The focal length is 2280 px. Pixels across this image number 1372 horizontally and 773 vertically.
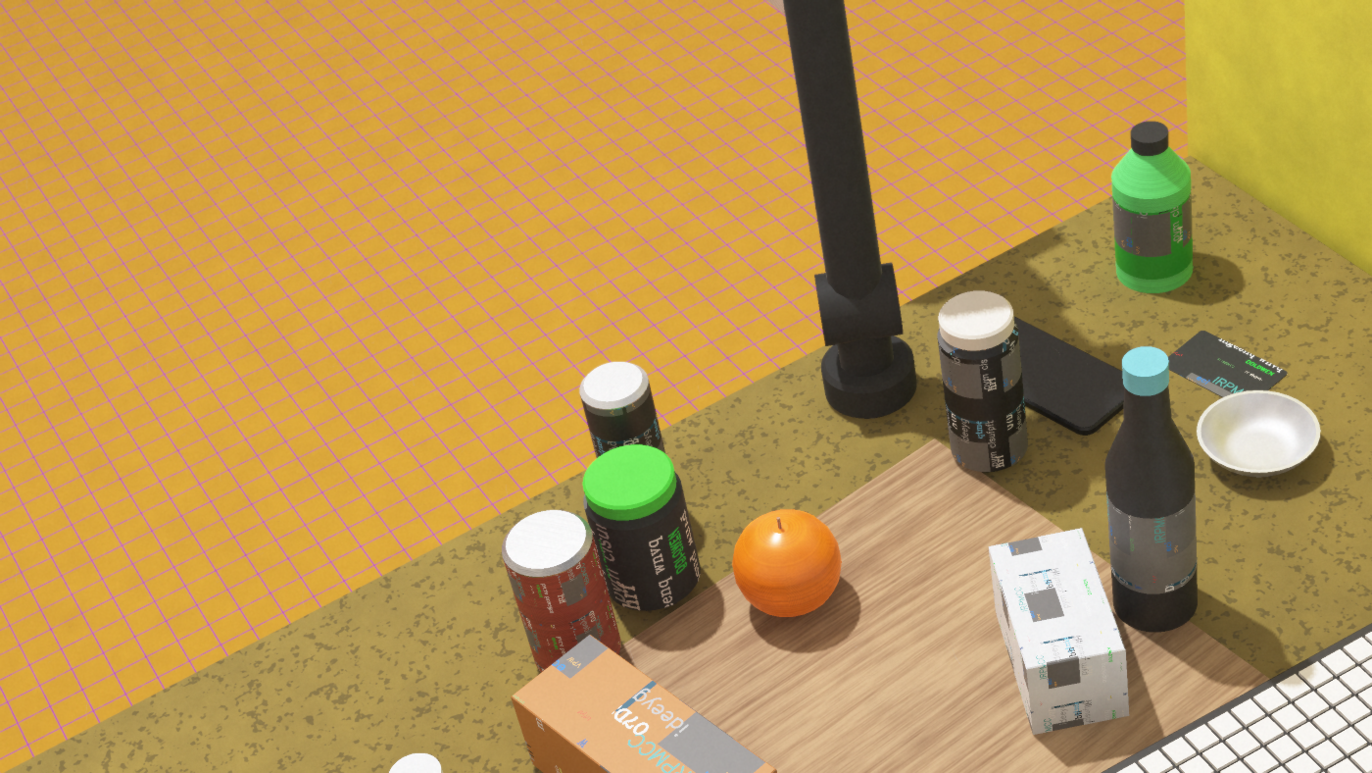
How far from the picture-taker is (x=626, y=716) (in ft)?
5.078

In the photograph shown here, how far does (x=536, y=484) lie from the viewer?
3206 millimetres

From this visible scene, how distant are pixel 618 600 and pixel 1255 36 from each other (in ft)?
2.314

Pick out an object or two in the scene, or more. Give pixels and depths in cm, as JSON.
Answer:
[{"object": "jar", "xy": [641, 528], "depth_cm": 165.8}]

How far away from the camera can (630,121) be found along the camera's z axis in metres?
3.844

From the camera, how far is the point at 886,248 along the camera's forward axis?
3.473 m

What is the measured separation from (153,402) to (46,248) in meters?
0.515

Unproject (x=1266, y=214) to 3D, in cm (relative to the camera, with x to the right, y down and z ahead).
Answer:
(49.8, -14.8, 195.6)

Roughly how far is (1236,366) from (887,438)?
28.4 cm

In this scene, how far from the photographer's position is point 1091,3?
3.882 meters

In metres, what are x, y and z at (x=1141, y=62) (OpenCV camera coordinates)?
(0.745, -0.530, 3.729)

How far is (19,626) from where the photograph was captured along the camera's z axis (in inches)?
124.45

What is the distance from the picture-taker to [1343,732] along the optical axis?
4.961 ft

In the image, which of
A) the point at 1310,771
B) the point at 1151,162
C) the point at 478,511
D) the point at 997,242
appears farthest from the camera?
the point at 997,242

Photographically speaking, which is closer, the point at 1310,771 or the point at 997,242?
the point at 1310,771

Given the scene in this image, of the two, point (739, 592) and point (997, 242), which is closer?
point (739, 592)

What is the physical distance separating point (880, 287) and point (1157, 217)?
248 millimetres

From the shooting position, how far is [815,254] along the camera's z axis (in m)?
3.491
